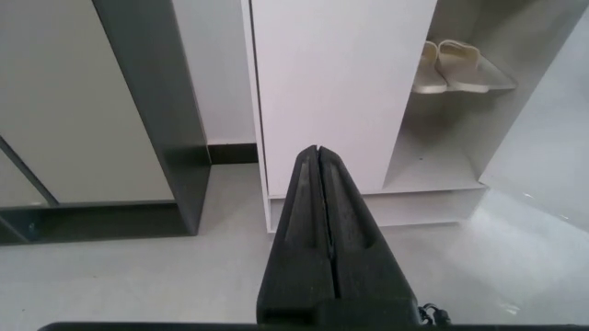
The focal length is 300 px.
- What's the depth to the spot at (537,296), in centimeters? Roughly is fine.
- roughly 64 centimeters
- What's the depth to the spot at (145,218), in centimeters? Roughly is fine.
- roughly 73 centimeters
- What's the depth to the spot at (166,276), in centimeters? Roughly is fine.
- roughly 67 centimeters
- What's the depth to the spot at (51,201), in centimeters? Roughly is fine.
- roughly 62 centimeters
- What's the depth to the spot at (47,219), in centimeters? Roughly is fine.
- roughly 73 centimeters
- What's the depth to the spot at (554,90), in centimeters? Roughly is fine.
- roughly 49 centimeters
